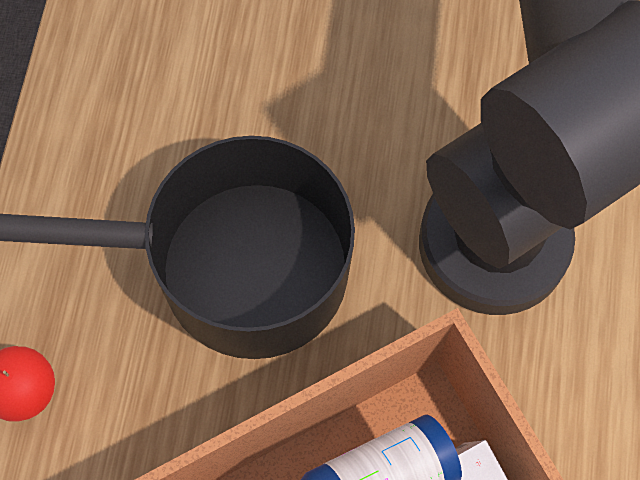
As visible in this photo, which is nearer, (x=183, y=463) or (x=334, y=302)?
(x=183, y=463)

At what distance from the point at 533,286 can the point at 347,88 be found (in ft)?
0.862

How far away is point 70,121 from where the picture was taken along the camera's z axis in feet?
3.422

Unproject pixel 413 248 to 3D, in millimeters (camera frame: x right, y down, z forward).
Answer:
(84, 8, 1000)

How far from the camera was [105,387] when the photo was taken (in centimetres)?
95.3

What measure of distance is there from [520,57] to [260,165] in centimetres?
28.3

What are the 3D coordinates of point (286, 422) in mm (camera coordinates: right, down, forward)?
(-26, 140, 859)

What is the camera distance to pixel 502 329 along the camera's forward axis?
974mm

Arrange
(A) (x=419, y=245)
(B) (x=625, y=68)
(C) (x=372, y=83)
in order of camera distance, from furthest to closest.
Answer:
(C) (x=372, y=83)
(A) (x=419, y=245)
(B) (x=625, y=68)

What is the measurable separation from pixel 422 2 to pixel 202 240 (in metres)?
0.324

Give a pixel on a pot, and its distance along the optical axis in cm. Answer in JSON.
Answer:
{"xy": [234, 244], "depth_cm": 99.6}

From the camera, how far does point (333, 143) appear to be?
3.401ft

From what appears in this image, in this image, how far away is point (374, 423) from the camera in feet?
3.086

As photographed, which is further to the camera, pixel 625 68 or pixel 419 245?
pixel 419 245

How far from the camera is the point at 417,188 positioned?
102.1 cm

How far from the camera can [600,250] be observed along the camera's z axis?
1.001 m

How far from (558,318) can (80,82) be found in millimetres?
494

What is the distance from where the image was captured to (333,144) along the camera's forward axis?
1.036m
